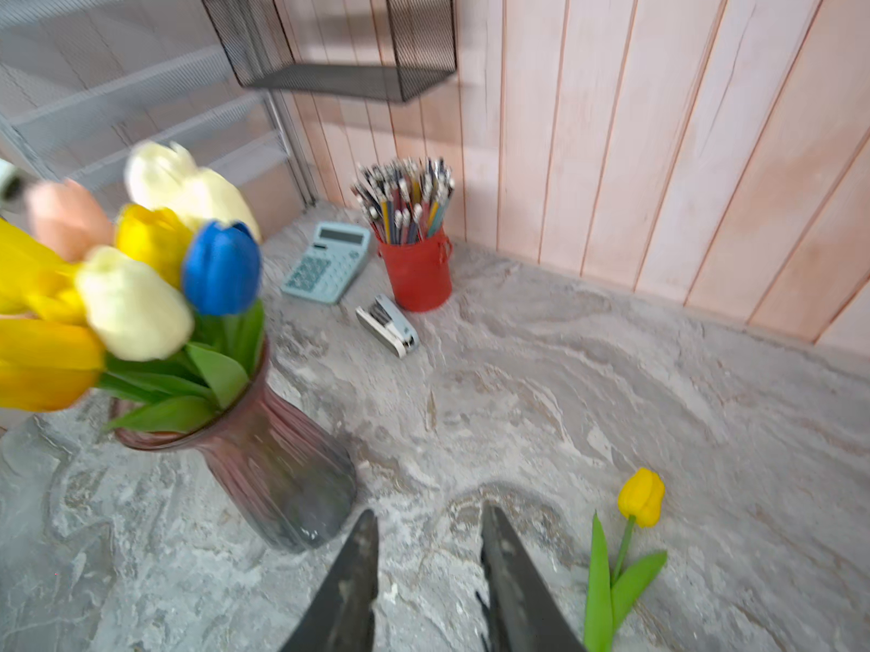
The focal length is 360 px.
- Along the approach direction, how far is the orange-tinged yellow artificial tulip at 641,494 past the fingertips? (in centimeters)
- about 16.0 cm
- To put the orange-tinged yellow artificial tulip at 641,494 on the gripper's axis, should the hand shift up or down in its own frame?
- down
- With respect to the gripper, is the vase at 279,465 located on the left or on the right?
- left
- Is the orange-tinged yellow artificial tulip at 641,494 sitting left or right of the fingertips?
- right
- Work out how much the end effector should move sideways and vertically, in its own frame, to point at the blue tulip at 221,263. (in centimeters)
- left 9.7 cm, up 3.6 cm
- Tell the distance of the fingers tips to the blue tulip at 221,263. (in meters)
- about 0.140 m
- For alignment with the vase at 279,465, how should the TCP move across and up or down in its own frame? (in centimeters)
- left 12.1 cm, down 13.0 cm
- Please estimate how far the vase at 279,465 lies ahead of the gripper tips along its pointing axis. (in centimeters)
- about 14.2 cm
